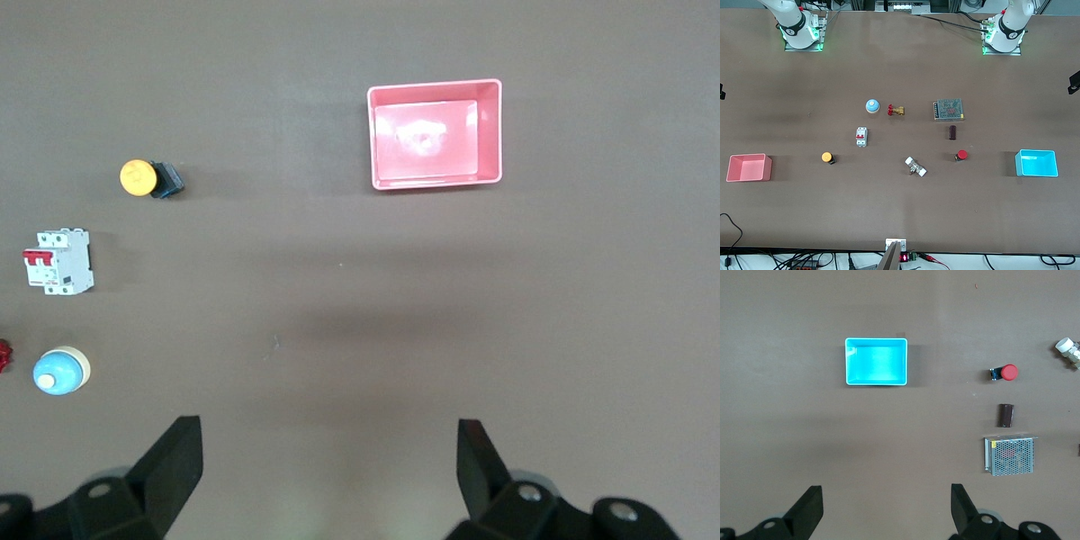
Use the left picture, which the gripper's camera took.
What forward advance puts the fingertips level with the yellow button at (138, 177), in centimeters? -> About 32.7 cm
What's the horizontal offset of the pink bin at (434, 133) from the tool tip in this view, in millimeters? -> 101 mm to the right
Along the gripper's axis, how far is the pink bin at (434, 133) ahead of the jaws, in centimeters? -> About 39.2 cm
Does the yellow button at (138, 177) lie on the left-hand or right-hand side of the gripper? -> Left
